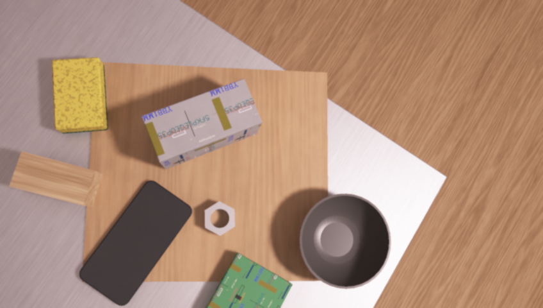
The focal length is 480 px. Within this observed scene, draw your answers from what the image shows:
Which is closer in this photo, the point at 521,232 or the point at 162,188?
the point at 162,188

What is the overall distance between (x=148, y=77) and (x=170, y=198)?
170 millimetres

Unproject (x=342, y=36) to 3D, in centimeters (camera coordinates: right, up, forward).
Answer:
(24.4, 40.6, 166.0)

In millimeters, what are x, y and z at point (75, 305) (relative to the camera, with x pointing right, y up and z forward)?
(-249, -192, 610)

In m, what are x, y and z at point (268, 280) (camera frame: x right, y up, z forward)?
(-0.004, -0.162, 0.617)

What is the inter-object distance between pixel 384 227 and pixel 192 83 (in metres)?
0.32

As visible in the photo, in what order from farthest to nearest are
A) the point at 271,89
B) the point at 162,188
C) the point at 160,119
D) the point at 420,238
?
the point at 420,238 → the point at 271,89 → the point at 162,188 → the point at 160,119

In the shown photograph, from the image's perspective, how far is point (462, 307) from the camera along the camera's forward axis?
157.1cm

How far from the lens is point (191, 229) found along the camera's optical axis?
63.8 centimetres

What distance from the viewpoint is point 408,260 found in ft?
5.16

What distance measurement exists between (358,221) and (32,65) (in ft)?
1.60

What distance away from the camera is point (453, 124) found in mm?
1661

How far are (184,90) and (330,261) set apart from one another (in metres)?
0.31

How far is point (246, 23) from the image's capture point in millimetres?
1627

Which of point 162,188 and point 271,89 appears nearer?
point 162,188

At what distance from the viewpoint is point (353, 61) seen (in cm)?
165.2

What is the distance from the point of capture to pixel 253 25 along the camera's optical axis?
1.63 m

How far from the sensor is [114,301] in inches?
23.85

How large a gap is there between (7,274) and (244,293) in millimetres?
299

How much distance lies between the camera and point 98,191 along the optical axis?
0.63m

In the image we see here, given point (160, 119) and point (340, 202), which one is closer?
point (160, 119)

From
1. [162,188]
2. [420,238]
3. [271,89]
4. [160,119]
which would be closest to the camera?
[160,119]

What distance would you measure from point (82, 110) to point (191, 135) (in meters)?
0.15
